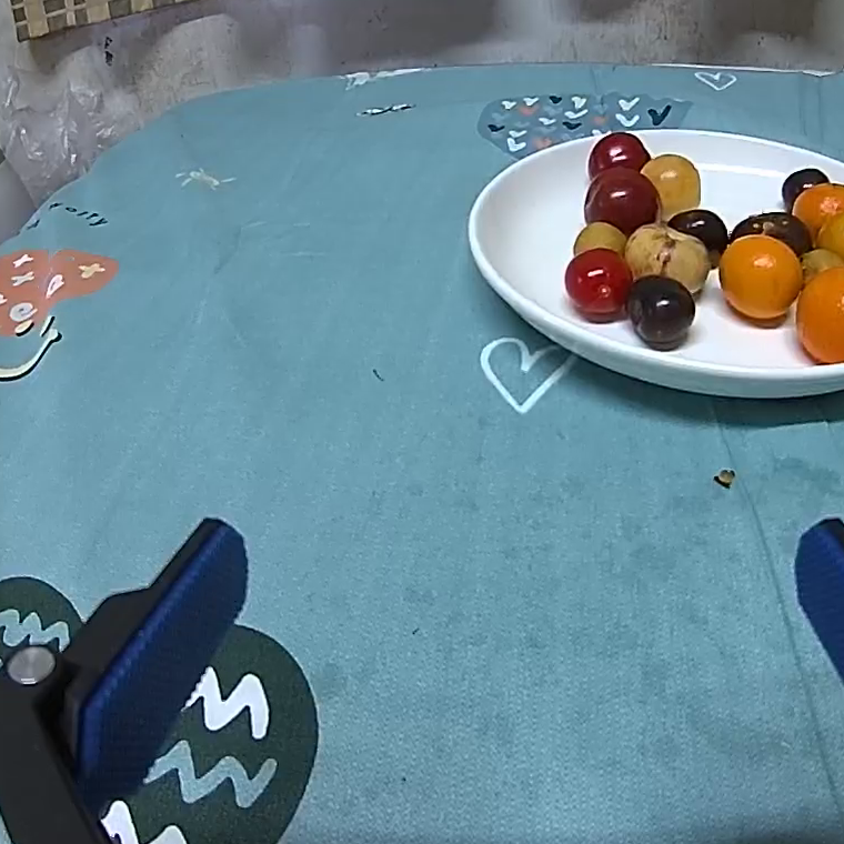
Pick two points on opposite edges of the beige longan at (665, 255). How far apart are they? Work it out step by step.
True size ≈ 4.1 cm
Endpoints: (625, 245), (710, 268)
Size in the image = √((710 - 625)² + (268 - 245)²) = 88 px
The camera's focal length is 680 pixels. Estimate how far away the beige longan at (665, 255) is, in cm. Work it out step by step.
Distance = focal length · true size / size in the image = 680 · 4.1 / 88 = 31.7 cm
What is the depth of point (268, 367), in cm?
29.9
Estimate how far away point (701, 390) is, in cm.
25.4
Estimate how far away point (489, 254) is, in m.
0.323
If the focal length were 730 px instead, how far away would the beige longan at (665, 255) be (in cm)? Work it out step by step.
Distance = focal length · true size / size in the image = 730 · 4.1 / 88 = 34.0 cm
